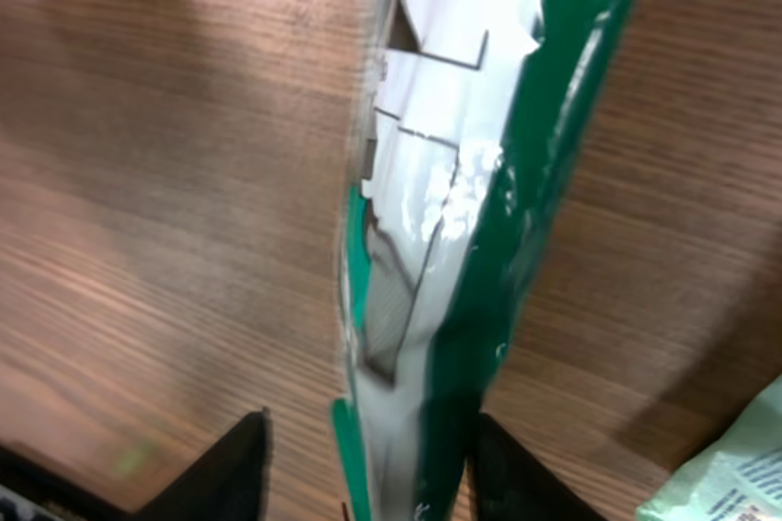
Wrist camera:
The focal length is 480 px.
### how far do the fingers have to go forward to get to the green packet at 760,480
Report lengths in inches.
1.5

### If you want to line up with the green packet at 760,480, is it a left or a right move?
right

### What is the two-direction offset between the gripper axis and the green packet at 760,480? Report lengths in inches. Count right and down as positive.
[5.0, 2.3]

